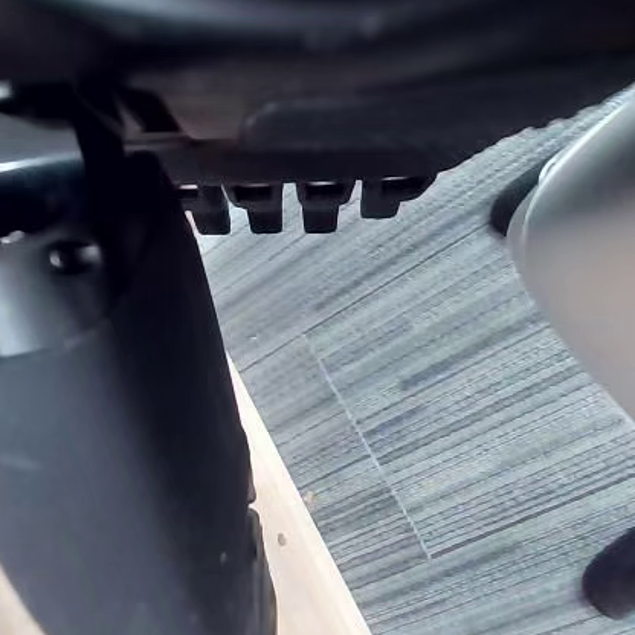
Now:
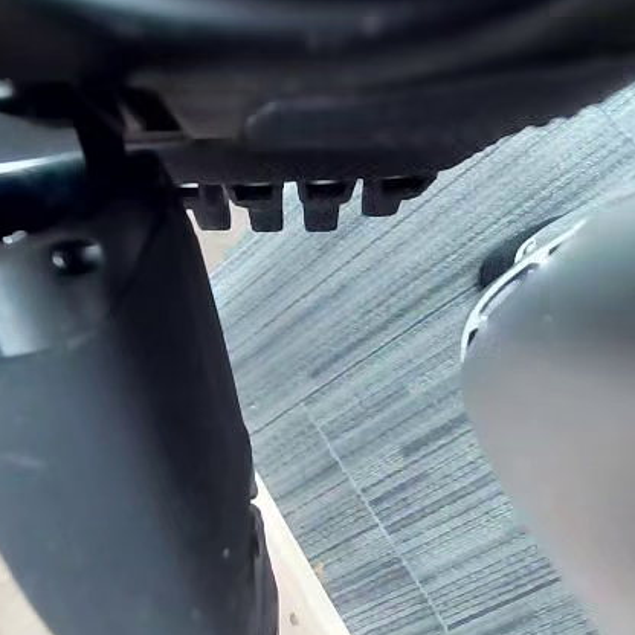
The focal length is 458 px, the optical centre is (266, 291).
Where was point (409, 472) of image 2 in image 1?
[406, 405]
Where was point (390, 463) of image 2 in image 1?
[387, 396]
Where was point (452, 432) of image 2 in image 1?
[452, 368]
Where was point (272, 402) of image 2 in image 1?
[273, 333]
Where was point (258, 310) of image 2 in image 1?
[265, 241]
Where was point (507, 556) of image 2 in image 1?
[496, 488]
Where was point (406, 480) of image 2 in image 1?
[402, 413]
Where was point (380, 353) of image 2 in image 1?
[387, 288]
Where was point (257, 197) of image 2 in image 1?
on the gripper
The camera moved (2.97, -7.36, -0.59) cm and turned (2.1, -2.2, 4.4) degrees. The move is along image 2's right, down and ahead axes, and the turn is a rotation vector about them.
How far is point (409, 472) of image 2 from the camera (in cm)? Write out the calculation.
Match in image 1: (406, 405)
Lens distortion: small
Without the rotation = (406, 405) rotated by (-2.1, 2.2, -4.4) degrees = (436, 413)
Shift in y = 413 − 472 = -59 px
Pixels from centre = 413 − 291 = 122 px
Depth = (focal length × move down − pixels from centre × move ahead) ÷ shift = (458 × (-7.36) − 122 × (-0.59)) ÷ (-59) = (-3370.88 − (-71.98)) ÷ (-59) = -3298.9 ÷ (-59) = 55.9 cm
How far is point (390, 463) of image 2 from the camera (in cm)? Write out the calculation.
Match in image 1: (387, 396)
Lens distortion: small
Without the rotation = (387, 396) rotated by (-2.1, 2.2, -4.4) degrees = (416, 405)
Shift in y = 405 − 463 = -58 px
Pixels from centre = 405 − 291 = 114 px
Depth = (focal length × move down − pixels from centre × move ahead) ÷ shift = (458 × (-7.36) − 114 × (-0.59)) ÷ (-58) = (-3370.88 − (-67.26)) ÷ (-58) = -3303.62 ÷ (-58) = 57.0 cm
